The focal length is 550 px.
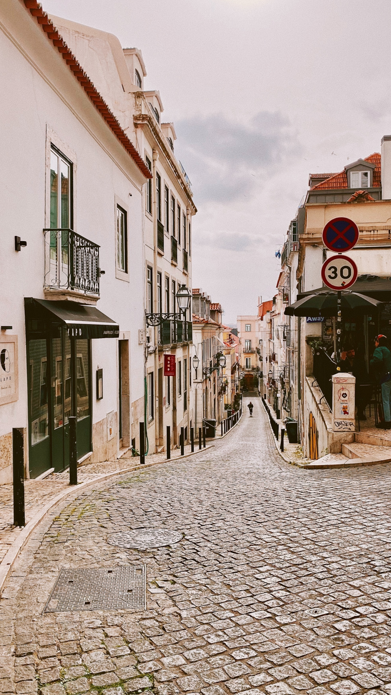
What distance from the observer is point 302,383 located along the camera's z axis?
63.7ft

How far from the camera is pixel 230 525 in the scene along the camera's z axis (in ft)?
18.0

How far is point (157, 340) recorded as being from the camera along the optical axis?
18731 millimetres

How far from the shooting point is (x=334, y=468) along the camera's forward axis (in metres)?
8.36

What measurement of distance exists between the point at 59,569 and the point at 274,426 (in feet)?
86.8

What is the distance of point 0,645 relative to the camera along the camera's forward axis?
10.6 ft

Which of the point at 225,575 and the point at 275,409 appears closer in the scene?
the point at 225,575

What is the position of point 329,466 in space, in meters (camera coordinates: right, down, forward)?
(2.05, 1.83, 8.44)

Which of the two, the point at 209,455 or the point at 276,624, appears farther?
the point at 209,455

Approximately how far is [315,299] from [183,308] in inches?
352

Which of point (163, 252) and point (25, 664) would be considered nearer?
point (25, 664)

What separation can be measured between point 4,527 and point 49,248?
192 inches

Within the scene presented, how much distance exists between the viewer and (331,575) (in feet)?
13.7

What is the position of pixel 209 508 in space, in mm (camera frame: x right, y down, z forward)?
(154, 1838, 6261)

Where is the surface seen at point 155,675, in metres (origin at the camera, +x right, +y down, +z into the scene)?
(-0.22, 1.76, 2.93)

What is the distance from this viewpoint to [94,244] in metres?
10.0

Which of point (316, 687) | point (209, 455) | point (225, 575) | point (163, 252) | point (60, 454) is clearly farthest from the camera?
point (163, 252)

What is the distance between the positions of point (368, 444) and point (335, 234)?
3.54 metres

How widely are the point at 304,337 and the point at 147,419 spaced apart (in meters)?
5.67

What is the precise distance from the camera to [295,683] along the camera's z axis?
2862mm

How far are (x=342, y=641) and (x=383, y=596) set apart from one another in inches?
26.3

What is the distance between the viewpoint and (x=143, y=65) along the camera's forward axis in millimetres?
19026

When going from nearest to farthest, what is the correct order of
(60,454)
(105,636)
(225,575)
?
(105,636)
(225,575)
(60,454)
